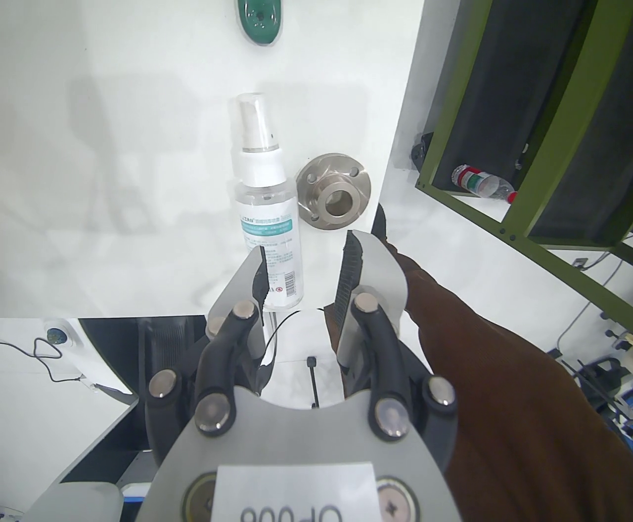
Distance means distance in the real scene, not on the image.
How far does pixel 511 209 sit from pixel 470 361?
305 mm

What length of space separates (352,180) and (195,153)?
10.6 centimetres

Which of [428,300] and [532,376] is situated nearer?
[532,376]

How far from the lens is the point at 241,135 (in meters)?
0.15

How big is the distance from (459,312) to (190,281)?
0.53 metres

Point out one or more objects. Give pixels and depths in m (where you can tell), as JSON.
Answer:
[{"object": "metal flange", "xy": [334, 190], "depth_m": 0.153}, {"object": "clear spray bottle", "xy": [267, 208]}]

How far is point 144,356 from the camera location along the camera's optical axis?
0.64m

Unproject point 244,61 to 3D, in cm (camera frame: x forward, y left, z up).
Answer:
(12.8, 3.4, 10.9)

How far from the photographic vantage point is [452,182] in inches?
28.19

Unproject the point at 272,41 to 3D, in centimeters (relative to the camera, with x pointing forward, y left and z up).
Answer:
(12.0, 1.7, 11.4)

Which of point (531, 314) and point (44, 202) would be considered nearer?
point (44, 202)

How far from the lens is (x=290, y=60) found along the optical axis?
0.428ft

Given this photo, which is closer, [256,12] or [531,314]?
[256,12]

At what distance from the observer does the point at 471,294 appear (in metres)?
1.21

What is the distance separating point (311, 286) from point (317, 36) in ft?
0.61

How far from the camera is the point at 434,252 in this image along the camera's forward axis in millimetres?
1016

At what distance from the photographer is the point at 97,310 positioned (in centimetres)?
21.5

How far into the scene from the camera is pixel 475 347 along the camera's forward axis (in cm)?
41.7
